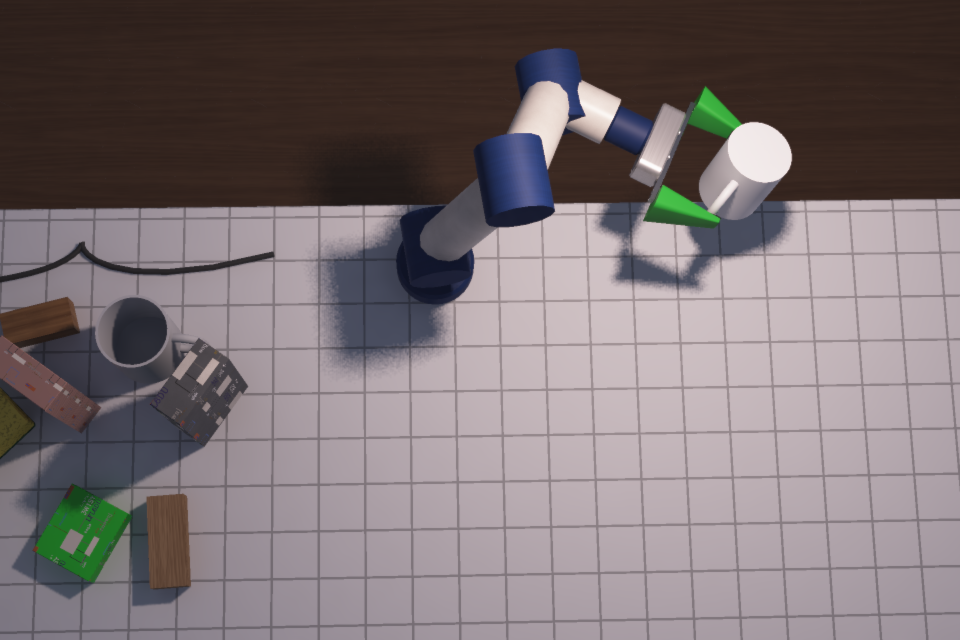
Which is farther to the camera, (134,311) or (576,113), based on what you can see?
(134,311)

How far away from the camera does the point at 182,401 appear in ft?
5.22

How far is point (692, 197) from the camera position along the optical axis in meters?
2.54

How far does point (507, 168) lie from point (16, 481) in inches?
27.37

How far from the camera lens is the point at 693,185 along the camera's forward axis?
2.55 metres

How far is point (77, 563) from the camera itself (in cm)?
169.7

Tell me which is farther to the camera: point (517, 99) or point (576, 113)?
point (517, 99)

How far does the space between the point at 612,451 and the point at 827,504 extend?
0.26m

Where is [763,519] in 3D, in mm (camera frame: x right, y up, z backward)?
(326, -229, -1760)

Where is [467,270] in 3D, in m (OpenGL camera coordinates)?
(-0.014, 0.055, -1.696)

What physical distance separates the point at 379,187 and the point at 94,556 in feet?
3.27

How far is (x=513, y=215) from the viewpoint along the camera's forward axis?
59.09 inches

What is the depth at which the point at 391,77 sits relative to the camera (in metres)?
2.57

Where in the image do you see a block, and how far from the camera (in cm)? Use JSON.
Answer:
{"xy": [40, 322], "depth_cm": 175.2}

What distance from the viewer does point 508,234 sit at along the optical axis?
1.82m

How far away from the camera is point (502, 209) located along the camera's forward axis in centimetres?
148.1

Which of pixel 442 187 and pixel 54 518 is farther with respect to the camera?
pixel 442 187

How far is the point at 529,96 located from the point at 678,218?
0.672 ft
